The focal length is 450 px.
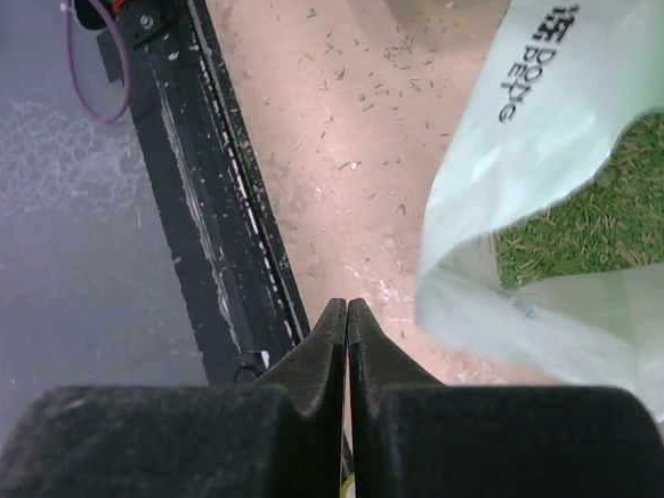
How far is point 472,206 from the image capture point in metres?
0.16

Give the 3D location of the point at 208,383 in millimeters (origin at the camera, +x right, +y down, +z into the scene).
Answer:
(-133, 144, 483)

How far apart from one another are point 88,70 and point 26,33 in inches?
5.16

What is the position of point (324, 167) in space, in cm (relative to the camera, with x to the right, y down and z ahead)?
(-0.7, -8.0, 44.3)

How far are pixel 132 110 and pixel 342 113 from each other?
265 millimetres

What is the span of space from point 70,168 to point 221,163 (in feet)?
0.75

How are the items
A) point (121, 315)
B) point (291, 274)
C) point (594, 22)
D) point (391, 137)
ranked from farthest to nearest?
point (121, 315)
point (291, 274)
point (391, 137)
point (594, 22)

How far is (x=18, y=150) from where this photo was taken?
615 mm

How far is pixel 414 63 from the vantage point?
1.342 feet

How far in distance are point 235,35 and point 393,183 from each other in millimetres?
245

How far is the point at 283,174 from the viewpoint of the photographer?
1.516 feet

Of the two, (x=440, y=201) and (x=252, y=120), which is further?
(x=252, y=120)

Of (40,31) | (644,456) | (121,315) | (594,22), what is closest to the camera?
(644,456)

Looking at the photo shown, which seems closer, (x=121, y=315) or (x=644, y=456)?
(x=644, y=456)

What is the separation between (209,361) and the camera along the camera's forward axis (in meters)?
0.48

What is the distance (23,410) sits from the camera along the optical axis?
597 millimetres

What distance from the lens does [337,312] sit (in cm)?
12.9

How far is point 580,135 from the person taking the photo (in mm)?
150

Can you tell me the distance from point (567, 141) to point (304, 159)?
0.32m

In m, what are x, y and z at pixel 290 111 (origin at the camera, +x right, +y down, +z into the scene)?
(-0.042, -0.140, 0.461)

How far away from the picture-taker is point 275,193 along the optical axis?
46.5cm

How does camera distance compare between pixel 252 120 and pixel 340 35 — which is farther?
pixel 252 120

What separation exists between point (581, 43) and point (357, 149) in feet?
0.91
